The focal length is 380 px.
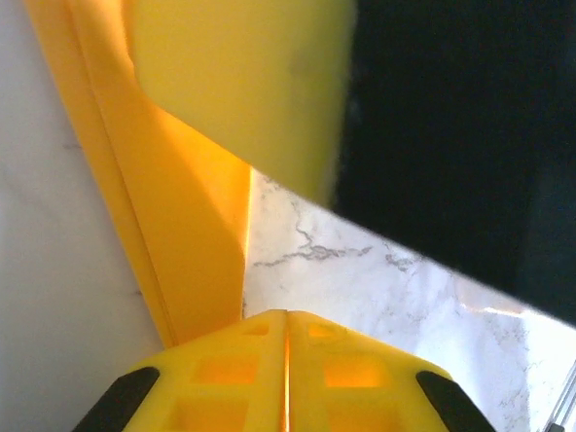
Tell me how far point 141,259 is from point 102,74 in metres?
0.032

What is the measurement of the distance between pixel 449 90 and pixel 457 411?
0.046 m

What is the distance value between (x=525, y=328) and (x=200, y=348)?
274mm

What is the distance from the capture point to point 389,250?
0.425 feet

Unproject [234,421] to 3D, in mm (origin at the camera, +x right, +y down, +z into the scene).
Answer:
(-9, 33, 61)

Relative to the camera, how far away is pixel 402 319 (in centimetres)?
14.2

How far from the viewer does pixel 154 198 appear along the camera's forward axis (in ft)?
0.228

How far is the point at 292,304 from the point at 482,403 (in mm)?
185

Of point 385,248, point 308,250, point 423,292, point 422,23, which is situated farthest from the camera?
point 423,292

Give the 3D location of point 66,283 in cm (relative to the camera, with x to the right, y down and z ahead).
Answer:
(-3.7, 1.1, 6.2)

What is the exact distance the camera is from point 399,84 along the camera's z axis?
3.2cm

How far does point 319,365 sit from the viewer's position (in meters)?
0.067

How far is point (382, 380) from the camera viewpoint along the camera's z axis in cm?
6.4

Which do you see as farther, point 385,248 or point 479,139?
point 385,248

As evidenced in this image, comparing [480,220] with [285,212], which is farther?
[285,212]

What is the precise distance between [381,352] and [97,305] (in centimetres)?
5.2

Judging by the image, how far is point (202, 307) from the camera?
0.080 metres

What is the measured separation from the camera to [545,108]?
0.031 meters

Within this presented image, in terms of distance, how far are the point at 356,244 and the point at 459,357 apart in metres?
0.113

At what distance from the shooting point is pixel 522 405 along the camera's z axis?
290 millimetres

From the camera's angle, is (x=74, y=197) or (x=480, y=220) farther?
(x=74, y=197)

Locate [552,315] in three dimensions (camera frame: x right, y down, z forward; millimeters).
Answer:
(26, 10, 37)

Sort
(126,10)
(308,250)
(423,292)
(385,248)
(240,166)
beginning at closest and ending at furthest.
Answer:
(126,10), (240,166), (308,250), (385,248), (423,292)
